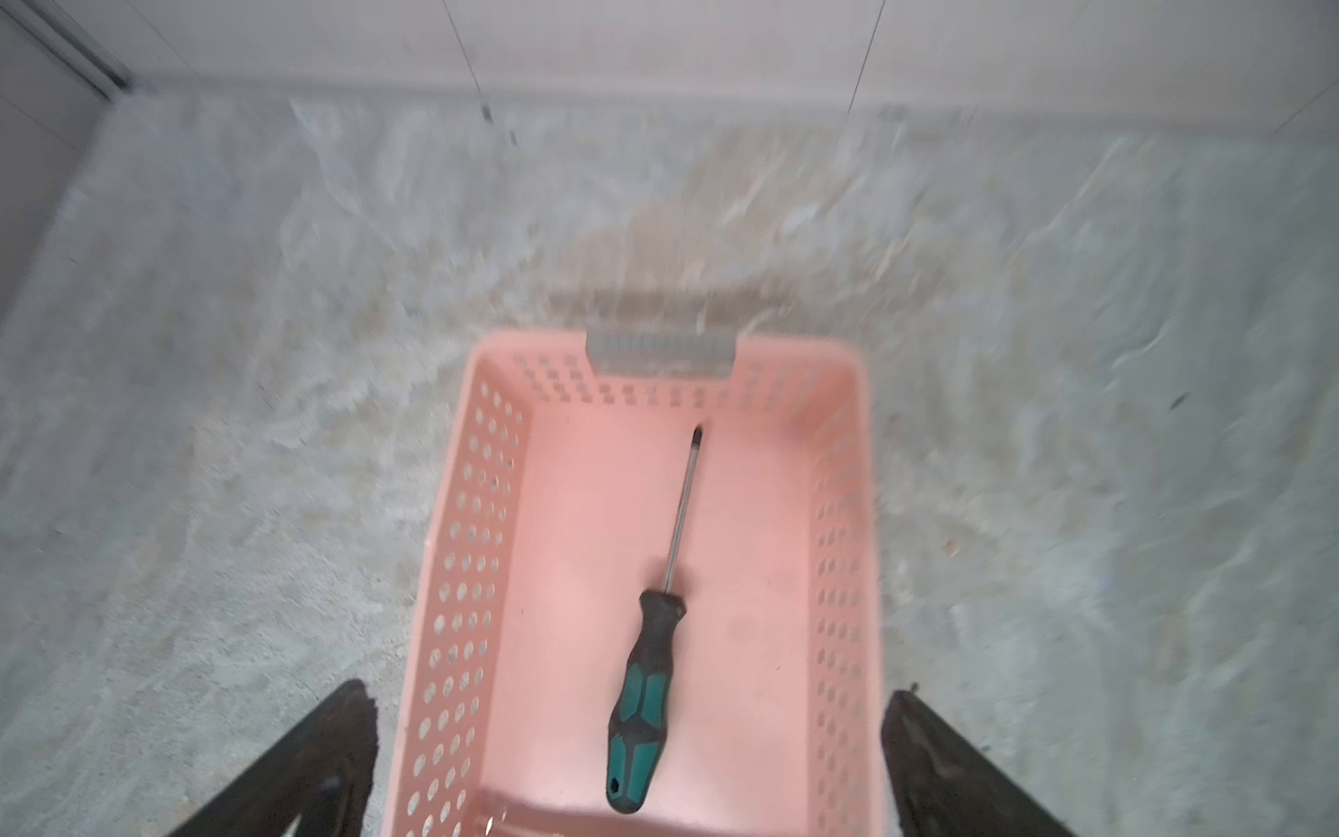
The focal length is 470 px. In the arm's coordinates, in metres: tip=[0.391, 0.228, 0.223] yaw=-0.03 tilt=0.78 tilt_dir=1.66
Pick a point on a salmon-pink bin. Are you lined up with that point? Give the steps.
Salmon-pink bin: pixel (579, 411)
Where the gripper would land if lowered straight down: (686, 631)
Gap right in the picture ≈ -0.071 m
Gap up in the picture ≈ 0.133 m
Picture right, in the arm's axes = (cos(yaw), sin(yaw)) = (cos(-0.03), sin(-0.03)) = (1.000, -0.030)
Picture up, in the arm's axes = (-sin(yaw), cos(yaw)) = (0.030, 1.000)
Move = gap right × picture right + gap up × picture up = -0.071 × (1.000, -0.030) + 0.133 × (0.030, 1.000) = (-0.067, 0.135) m
Target = tip + move = (0.391, 0.228) + (-0.067, 0.135) = (0.324, 0.363) m
Distance to move = √((-0.067)² + 0.135²) = 0.151 m
Lined up (within 0.02 m)? 0.151 ≥ 0.02, so no
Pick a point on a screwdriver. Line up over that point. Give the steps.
Screwdriver: pixel (639, 730)
Where the gripper would land if lowered straight down: (686, 631)
Gap right in the picture ≈ -0.027 m
Gap up in the picture ≈ -0.046 m
Picture right, in the arm's axes = (cos(yaw), sin(yaw)) = (cos(-0.03), sin(-0.03)) = (1.000, -0.030)
Picture up, in the arm's axes = (-sin(yaw), cos(yaw)) = (0.030, 1.000)
Move = gap right × picture right + gap up × picture up = -0.027 × (1.000, -0.030) + (-0.046) × (0.030, 1.000) = (-0.028, -0.045) m
Target = tip + move = (0.391, 0.228) + (-0.028, -0.045) = (0.363, 0.183) m
Distance to move = √((-0.028)² + (-0.045)²) = 0.053 m
Lined up to begin with (within 0.02 m)? 0.053 ≥ 0.02, so no
